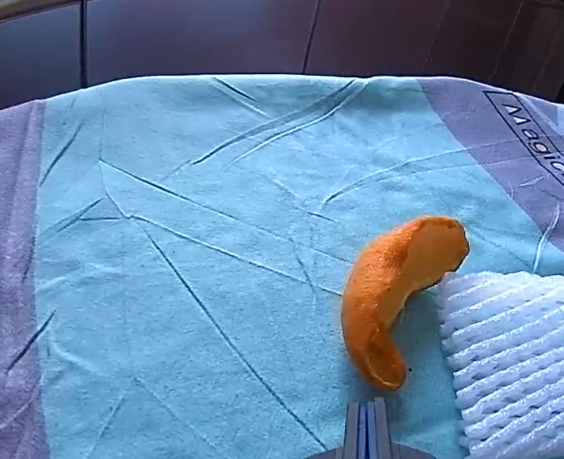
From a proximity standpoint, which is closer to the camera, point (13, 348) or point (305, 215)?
point (13, 348)

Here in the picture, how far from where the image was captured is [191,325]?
16.6cm

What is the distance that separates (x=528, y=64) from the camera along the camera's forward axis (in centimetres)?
121.1

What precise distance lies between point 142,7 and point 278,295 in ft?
1.424

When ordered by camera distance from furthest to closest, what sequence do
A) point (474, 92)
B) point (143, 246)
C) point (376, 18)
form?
point (376, 18)
point (474, 92)
point (143, 246)

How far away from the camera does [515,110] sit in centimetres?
34.8

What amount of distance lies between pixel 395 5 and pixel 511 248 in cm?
64.7

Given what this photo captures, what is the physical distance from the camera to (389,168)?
259mm

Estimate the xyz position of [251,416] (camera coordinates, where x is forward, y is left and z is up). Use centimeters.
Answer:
(14.3, 1.1, -5.8)

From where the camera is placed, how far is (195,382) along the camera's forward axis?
0.489 feet

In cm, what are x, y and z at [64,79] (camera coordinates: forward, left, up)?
(47.1, 24.4, 16.9)

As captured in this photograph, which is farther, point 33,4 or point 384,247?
point 33,4

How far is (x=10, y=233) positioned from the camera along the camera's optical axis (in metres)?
0.184

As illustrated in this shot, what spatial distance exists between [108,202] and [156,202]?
22 mm

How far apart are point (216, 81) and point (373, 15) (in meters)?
0.540

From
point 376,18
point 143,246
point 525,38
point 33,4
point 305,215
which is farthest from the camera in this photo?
point 525,38

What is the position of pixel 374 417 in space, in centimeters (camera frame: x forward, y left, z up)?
(10.6, -2.1, -4.5)

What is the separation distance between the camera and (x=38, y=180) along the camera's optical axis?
212 mm

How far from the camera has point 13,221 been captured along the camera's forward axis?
0.622ft

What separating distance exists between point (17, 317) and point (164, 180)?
9.7cm

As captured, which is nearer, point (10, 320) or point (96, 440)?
point (96, 440)

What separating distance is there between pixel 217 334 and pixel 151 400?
3.5cm

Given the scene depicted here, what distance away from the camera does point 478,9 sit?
89.0 cm
